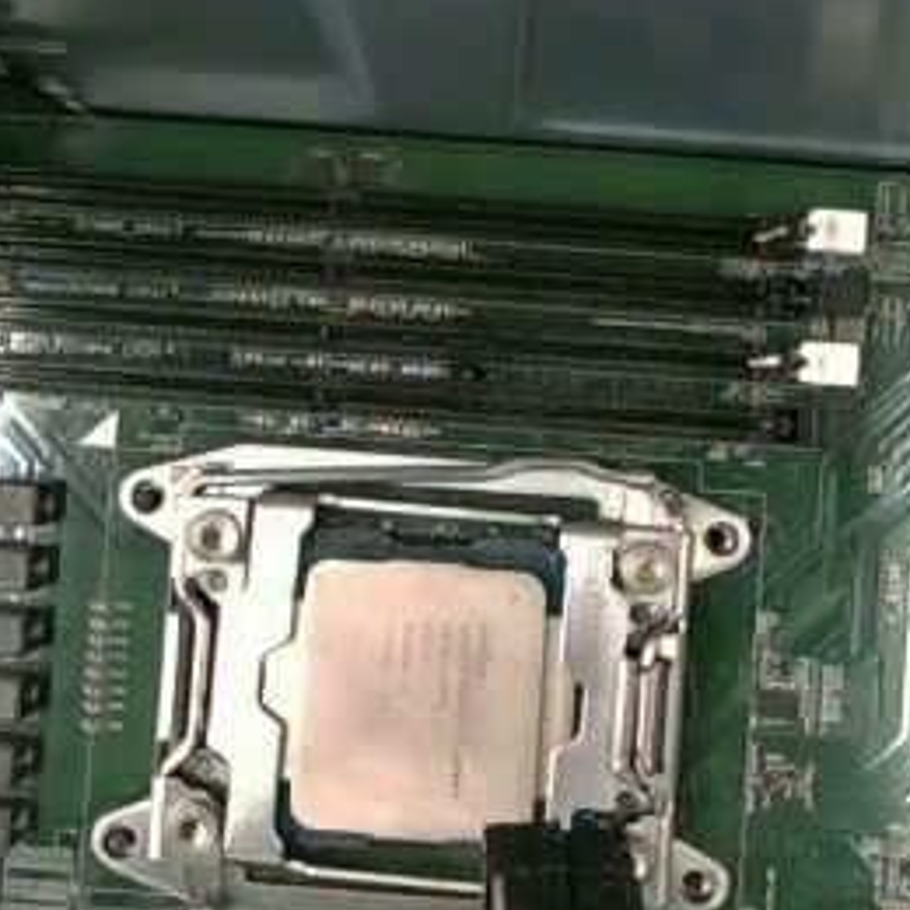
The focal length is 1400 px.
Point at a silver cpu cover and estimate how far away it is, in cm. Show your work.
Pixel: (411, 694)
Opposite edges: (166, 672), (676, 707)
Size in the image = sqrt((676 - 166)^2 + (707 - 672)^2) = 511 px
Real size ≈ 8.1 cm
Depth = focal length * real size / size in the image = 1400 * 8.1 / 511 = 22.2 cm
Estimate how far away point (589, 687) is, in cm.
21.9
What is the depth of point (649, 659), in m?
0.22
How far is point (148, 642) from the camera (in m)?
0.23
